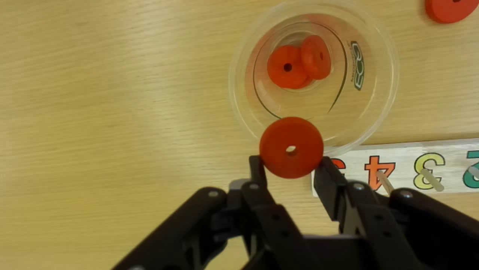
### Determine the physical width of the orange circle. Roughly is fine. Say it as you would aloud.
thirty-seven millimetres

### What's the camera depth reading for the orange circle? Roughly is fine. Say it as you would aloud.
one hundred fifty-five millimetres

